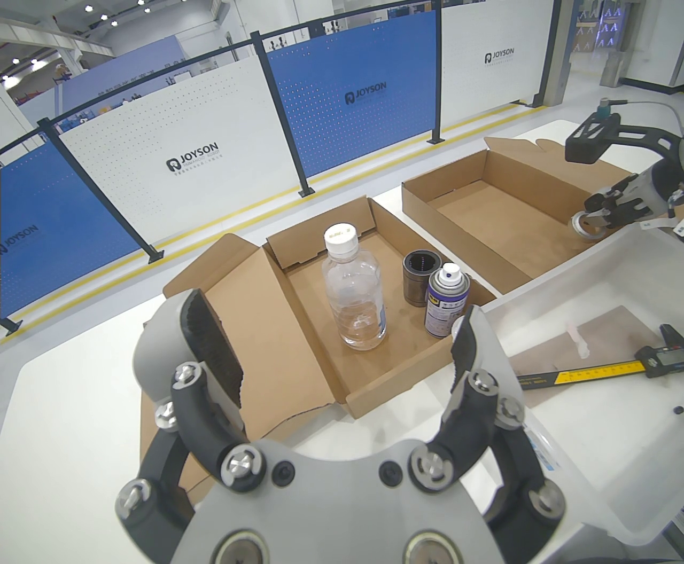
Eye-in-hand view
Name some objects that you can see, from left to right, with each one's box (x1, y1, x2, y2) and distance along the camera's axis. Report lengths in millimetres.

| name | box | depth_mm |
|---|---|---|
| open cardboard box | [164, 198, 451, 502] | 366 |
| clear plastic bottle | [322, 223, 386, 350] | 252 |
| white plastic part | [324, 223, 359, 258] | 228 |
| open cardboard box | [402, 138, 630, 293] | 480 |
| dark metal cylinder | [403, 250, 442, 307] | 366 |
| spray can | [425, 263, 470, 338] | 278 |
| white plastic part | [438, 263, 463, 287] | 272 |
| white plastic part | [566, 322, 590, 359] | 292 |

